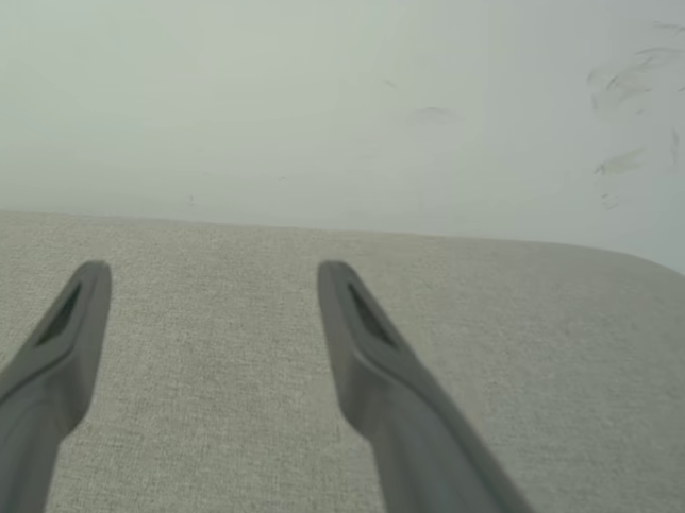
Question: I want to know how far the surface at (38, 490) is from the camera. Answer in centimetres. Roughly is fine. Just the number.
Answer: 6

Question: How far does the surface at (638, 386) lie from the point of view of this shot? Answer in centimetres. Roughly is fine. Just the number.
Answer: 36

Question: Estimate how far the surface at (20, 165) lies from the surface at (622, 123) in the physical scene. Answer in centimetres. Roughly is fine. Just the number.
Answer: 69

